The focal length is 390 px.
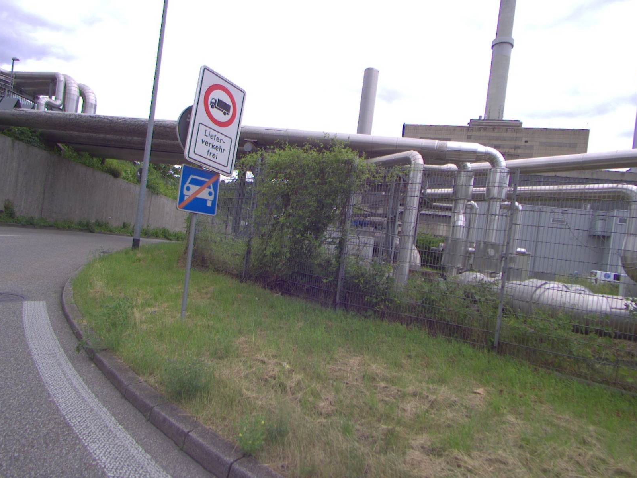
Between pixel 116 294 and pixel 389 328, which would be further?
pixel 116 294

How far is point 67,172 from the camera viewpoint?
23902 mm

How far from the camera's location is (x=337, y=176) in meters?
6.95

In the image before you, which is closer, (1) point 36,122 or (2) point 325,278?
(2) point 325,278

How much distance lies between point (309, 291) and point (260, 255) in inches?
53.9

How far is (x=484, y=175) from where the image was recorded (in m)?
5.80

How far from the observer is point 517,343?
18.5ft

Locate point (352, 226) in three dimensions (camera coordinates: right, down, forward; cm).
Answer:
(56, -19, 643)

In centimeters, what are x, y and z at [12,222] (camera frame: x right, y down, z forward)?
(-1512, -75, 1948)

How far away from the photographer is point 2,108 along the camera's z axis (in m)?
20.4

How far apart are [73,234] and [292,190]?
17364 mm

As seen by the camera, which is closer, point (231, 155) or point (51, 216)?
point (231, 155)

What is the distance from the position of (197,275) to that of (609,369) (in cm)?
759

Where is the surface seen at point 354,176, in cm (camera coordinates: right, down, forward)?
(59, -99, 651)

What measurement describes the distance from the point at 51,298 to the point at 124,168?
28.5 m

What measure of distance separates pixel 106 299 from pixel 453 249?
1261 cm

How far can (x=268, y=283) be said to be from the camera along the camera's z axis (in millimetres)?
7621

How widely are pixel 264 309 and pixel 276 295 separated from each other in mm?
1142

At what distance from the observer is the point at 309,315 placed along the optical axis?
637 centimetres

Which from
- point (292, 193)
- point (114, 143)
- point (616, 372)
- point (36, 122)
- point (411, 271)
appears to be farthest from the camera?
point (114, 143)

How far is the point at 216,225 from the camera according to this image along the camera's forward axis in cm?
930

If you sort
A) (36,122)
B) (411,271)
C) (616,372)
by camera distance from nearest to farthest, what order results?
(616,372), (411,271), (36,122)

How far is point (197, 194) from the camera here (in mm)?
5486
